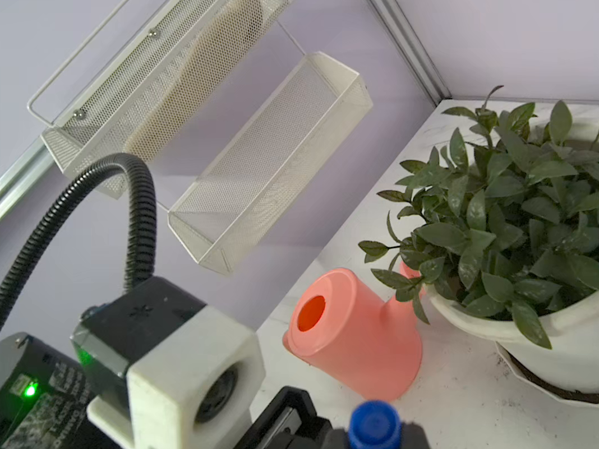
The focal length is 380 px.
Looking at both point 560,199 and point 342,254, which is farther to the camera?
point 342,254

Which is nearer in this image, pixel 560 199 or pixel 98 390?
pixel 98 390

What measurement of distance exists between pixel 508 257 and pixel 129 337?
0.641 ft

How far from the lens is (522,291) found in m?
0.194

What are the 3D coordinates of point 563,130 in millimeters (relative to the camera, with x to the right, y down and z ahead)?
(154, -52, 196)

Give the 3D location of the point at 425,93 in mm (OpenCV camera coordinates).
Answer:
(256, -247, 726)

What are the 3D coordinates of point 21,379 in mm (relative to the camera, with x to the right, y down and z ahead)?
(-108, 58, 175)

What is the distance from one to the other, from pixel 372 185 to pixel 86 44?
48.1 centimetres

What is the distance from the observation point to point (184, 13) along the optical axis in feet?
1.869

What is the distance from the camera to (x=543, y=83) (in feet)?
1.599

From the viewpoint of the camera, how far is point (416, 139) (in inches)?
26.72

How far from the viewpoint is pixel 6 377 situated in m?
0.174

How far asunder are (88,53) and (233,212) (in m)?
0.264

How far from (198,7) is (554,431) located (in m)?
0.631

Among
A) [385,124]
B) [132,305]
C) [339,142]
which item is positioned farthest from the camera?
[385,124]

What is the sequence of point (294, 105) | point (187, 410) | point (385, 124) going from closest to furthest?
point (187, 410)
point (294, 105)
point (385, 124)

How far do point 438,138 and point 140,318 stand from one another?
606mm

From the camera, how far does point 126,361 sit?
113 millimetres

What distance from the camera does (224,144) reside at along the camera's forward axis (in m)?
0.641

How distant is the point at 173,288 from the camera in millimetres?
135

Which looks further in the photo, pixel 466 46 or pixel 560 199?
pixel 466 46

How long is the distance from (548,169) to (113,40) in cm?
56.9

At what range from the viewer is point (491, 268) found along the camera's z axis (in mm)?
202
